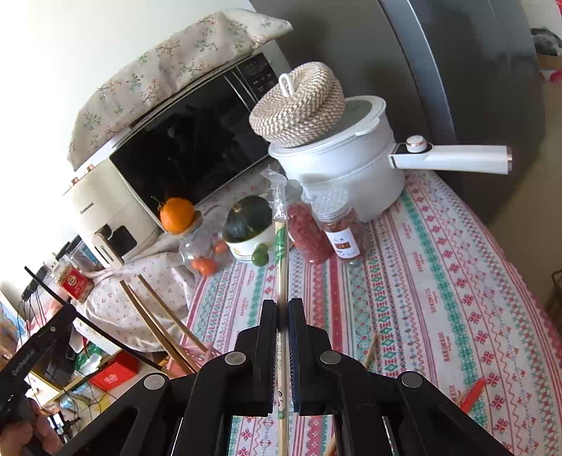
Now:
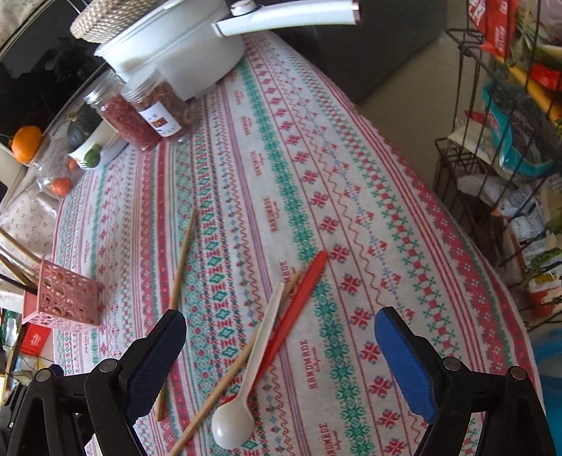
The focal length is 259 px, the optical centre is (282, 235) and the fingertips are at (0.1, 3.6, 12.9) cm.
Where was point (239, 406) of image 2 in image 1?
out of view
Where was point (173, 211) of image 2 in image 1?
[351, 330]
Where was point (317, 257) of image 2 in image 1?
[477, 383]
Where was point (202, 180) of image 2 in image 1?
[380, 307]
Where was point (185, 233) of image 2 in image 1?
[365, 353]
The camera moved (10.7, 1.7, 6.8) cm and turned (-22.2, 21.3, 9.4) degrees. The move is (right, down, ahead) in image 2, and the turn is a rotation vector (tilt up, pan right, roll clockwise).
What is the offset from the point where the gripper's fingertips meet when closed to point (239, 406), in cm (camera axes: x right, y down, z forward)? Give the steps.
Match in image 1: out of view, so can't triangulate
Depth ≈ 17.6 cm
Right of the camera ≈ -3.5 cm
Down from the camera ≈ 14.0 cm
From the fingertips = (right, down, depth) - fingertips = (-3.5, 14.0, 17.6) - (0.1, 3.6, 12.9) = (-3.6, 10.4, 4.7) cm
Would the fingertips close on that exact spot? no
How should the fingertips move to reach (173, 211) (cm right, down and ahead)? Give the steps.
Match in image 1: (351, 330)
Lens distortion: too large to triangulate
Depth ≈ 30.1 cm
Right of the camera ≈ -13.5 cm
Down from the camera ≈ -3.0 cm
From the fingertips = (right, down, depth) - fingertips = (-13.5, -3.0, 30.1) - (0.1, 3.6, 12.9) = (-13.6, -6.6, 17.2) cm
Would the fingertips close on that exact spot? no
